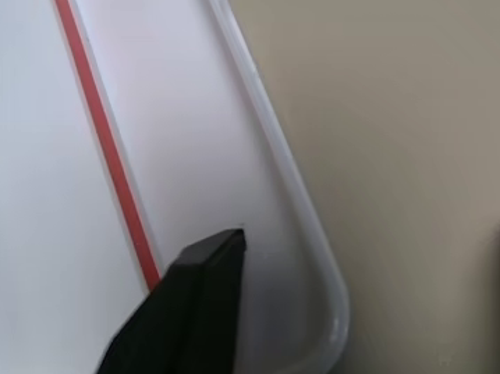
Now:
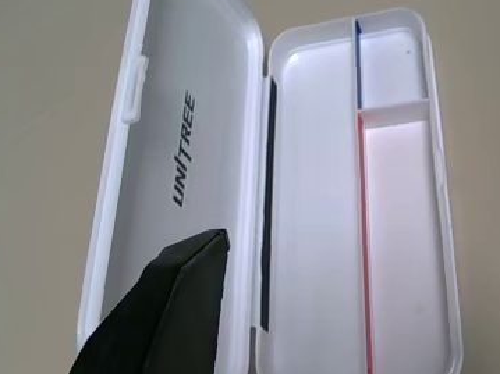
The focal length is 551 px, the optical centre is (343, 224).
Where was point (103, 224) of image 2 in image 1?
out of view
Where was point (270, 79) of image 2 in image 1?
out of view
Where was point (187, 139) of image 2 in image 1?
out of view
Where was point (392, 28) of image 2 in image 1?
out of view
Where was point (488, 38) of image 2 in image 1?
out of view
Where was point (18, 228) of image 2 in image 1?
out of view
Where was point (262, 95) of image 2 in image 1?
out of view
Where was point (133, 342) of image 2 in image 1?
on the gripper
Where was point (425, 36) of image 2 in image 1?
out of view
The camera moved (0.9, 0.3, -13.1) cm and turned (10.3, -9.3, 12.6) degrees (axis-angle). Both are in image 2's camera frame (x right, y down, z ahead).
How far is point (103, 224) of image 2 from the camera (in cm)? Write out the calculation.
Same point in image 1: out of view, so can't triangulate
Depth ≈ 17.6 cm
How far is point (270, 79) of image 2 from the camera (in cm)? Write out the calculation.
Same point in image 1: out of view, so can't triangulate
Depth ≈ 29.4 cm
